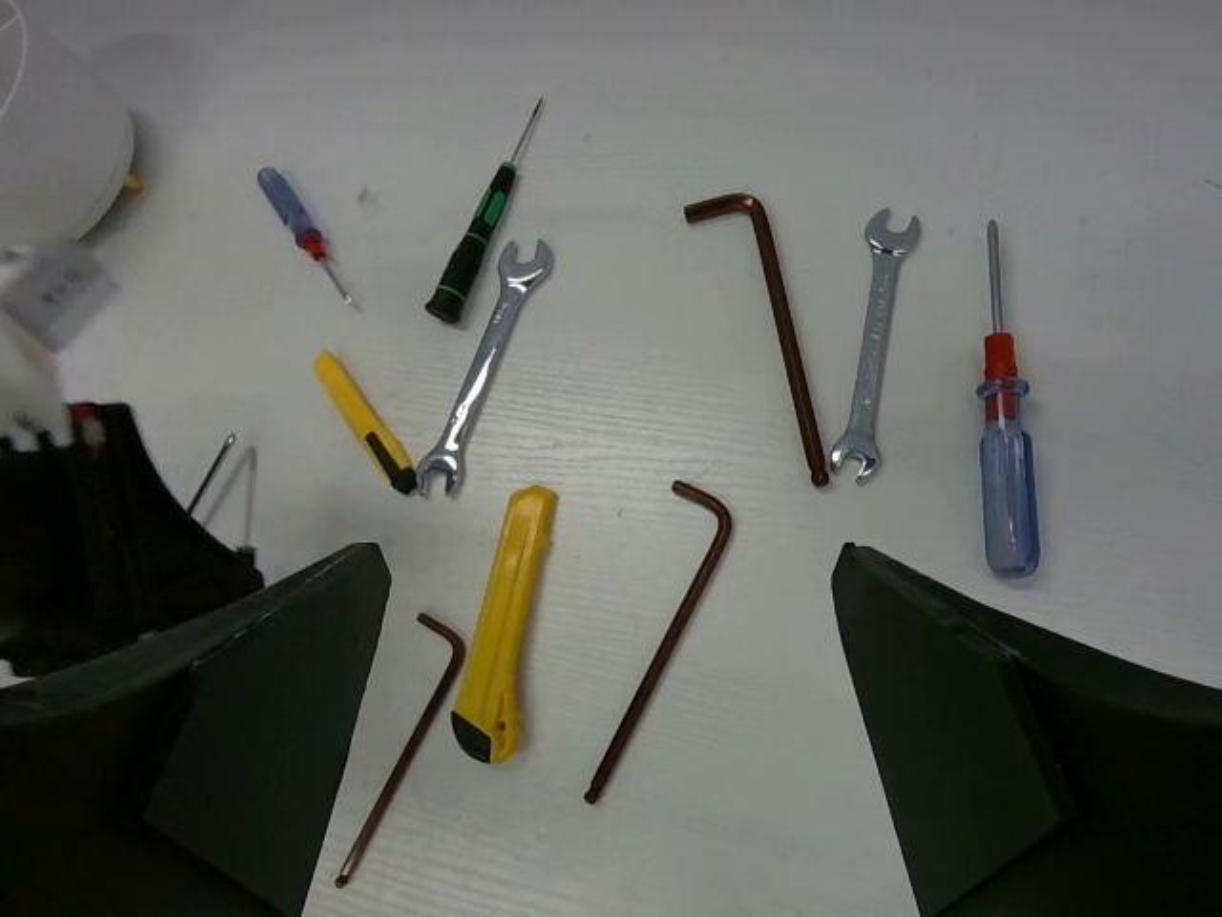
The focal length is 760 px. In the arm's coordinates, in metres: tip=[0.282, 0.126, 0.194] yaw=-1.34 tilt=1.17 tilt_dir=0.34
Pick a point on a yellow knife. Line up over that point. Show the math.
Yellow knife: at (501, 621)
Going straight down, the gripper lands at: (727, 630)
Gap right in the image ≈ -0.101 m
Gap up in the image ≈ 0.005 m
Image right, in the arm's axes = (cos(yaw), sin(yaw)) = (cos(-1.34), sin(-1.34)) = (0.229, -0.973)
Image up, in the arm's axes = (-sin(yaw), cos(yaw)) = (0.973, 0.229)
Move = gap right × image right + gap up × image up = -0.101 × (0.229, -0.973) + 0.005 × (0.973, 0.229) = (-0.018, 0.099) m
New position = tip + move = (0.282, 0.126) + (-0.018, 0.099) = (0.264, 0.225) m
Length of the move = √((-0.018)² + 0.099²) = 0.101 m
Lined up before moving (within 0.02 m)? 0.101 ≥ 0.02, so no
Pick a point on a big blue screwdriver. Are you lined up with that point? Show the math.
Big blue screwdriver: at (1009, 478)
Going straight down, the gripper lands at: (727, 630)
Gap right in the image ≈ 0.118 m
Gap up in the image ≈ 0.056 m
Image right, in the arm's axes = (cos(yaw), sin(yaw)) = (cos(-1.34), sin(-1.34)) = (0.229, -0.973)
Image up, in the arm's axes = (-sin(yaw), cos(yaw)) = (0.973, 0.229)
Move = gap right × image right + gap up × image up = 0.118 × (0.229, -0.973) + 0.056 × (0.973, 0.229) = (0.082, -0.102) m
New position = tip + move = (0.282, 0.126) + (0.082, -0.102) = (0.364, 0.024) m
Length of the move = √(0.082² + (-0.102)²) = 0.131 m
Lined up (within 0.02 m)? 0.131 ≥ 0.02, so no
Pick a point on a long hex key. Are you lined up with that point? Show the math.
Long hex key: at (779, 325)
Going straight down, the gripper lands at: (727, 630)
Gap right in the image ≈ 0.032 m
Gap up in the image ≈ 0.138 m
Image right, in the arm's axes = (cos(yaw), sin(yaw)) = (cos(-1.34), sin(-1.34)) = (0.229, -0.973)
Image up, in the arm's axes = (-sin(yaw), cos(yaw)) = (0.973, 0.229)
Move = gap right × image right + gap up × image up = 0.032 × (0.229, -0.973) + 0.138 × (0.973, 0.229) = (0.142, 0.000) m
New position = tip + move = (0.282, 0.126) + (0.142, 0.000) = (0.424, 0.126) m
Length of the move = √(0.142² + 0.000²) = 0.142 m
Lined up (within 0.02 m)? 0.142 ≥ 0.02, so no
